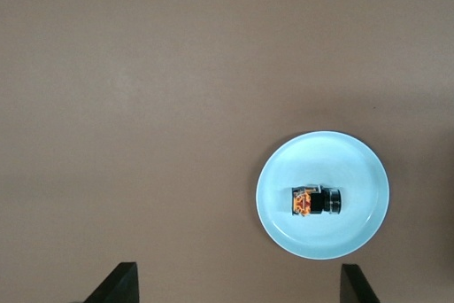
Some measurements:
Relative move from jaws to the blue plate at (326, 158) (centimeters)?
right 10.1 centimeters, then up 2.7 centimeters, then forward 32.2 centimeters
